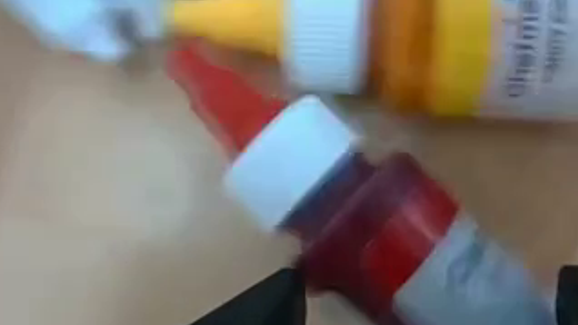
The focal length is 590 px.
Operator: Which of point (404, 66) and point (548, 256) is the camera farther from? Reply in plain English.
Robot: That would be point (548, 256).
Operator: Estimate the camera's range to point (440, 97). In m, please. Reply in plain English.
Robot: Point (440, 97) sits about 0.108 m away.
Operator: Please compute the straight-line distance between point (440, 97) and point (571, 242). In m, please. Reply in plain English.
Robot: approx 0.056 m
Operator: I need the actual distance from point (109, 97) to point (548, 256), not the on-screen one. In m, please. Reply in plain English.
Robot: Best guess: 0.108 m.
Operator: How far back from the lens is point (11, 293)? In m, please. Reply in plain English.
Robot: Point (11, 293) sits about 0.140 m away.
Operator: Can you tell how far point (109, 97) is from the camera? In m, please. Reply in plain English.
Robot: 0.141 m or so.
